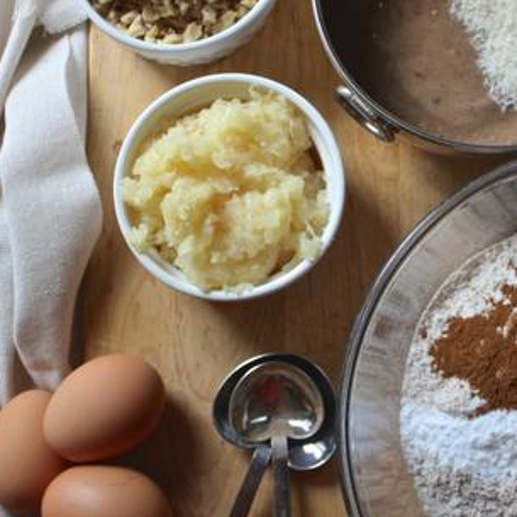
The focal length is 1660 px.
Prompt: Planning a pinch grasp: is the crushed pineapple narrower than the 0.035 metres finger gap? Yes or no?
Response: No.

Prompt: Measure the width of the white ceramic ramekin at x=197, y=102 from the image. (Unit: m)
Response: 0.10 metres.

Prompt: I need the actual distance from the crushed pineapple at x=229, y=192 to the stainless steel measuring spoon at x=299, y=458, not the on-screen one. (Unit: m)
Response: 0.12 metres.

